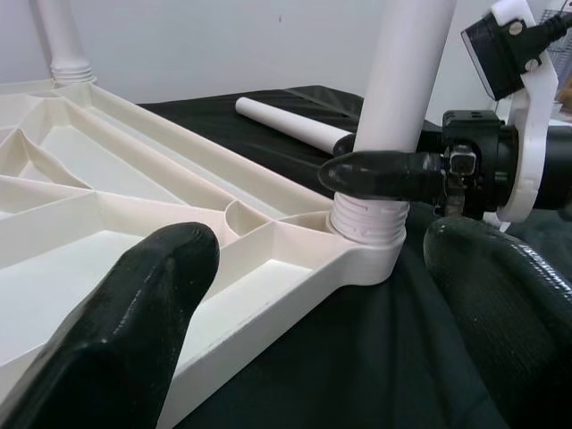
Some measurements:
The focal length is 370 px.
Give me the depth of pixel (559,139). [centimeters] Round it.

~18 cm

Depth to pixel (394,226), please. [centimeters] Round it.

~20 cm

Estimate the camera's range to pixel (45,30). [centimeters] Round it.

~42 cm

